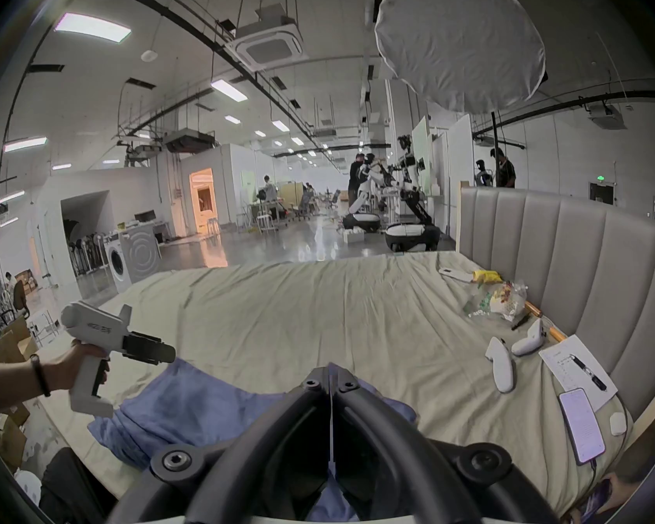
**Question:** In terms of distance to the camera, which is greater: the spot at column 444, row 219 or the spot at column 165, row 200?
**Answer:** spot at column 165, row 200

**Question:** Which sits in front relative to the camera, the spot at column 265, row 354 or the spot at column 147, row 302?
**Answer:** spot at column 265, row 354

**Question:** Where along the depth axis is the spot at column 320, row 304, counting from the camera, in inches?
**Answer:** 27.0

